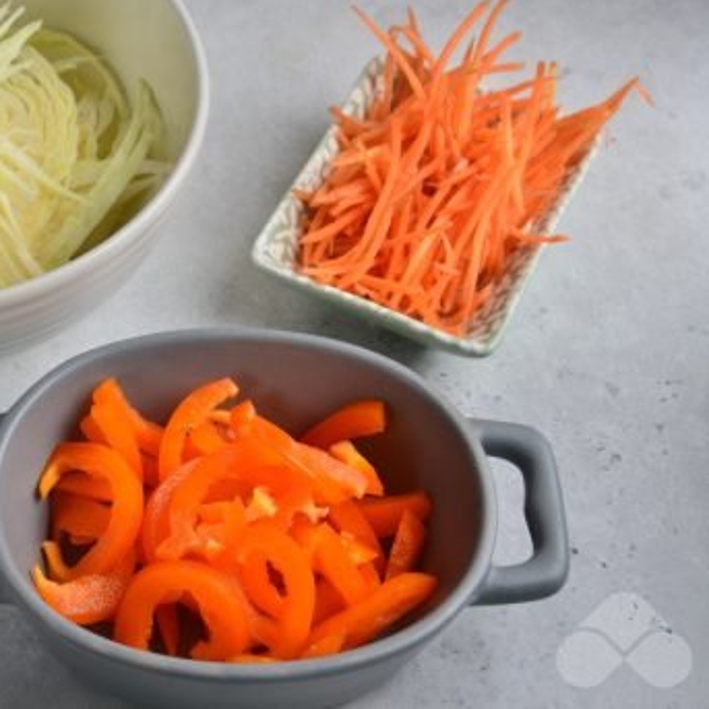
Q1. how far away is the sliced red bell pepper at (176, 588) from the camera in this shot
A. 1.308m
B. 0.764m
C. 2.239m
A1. B

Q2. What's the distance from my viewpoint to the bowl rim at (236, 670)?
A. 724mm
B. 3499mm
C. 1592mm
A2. A

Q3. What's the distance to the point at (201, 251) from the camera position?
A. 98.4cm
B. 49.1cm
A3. A

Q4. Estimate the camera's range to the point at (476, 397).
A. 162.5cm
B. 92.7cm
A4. B

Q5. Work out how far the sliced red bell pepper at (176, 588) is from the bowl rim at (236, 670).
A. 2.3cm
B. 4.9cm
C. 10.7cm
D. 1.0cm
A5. B

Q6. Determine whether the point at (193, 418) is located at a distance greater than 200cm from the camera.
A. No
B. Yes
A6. A

